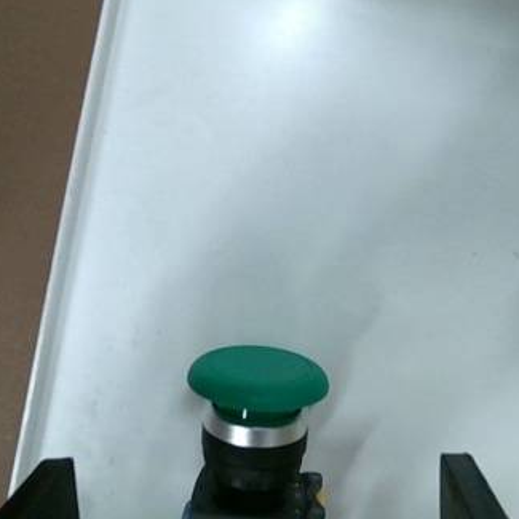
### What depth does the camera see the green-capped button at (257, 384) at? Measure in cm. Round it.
about 16 cm

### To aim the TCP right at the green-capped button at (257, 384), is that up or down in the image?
up

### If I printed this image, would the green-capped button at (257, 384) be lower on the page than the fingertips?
no

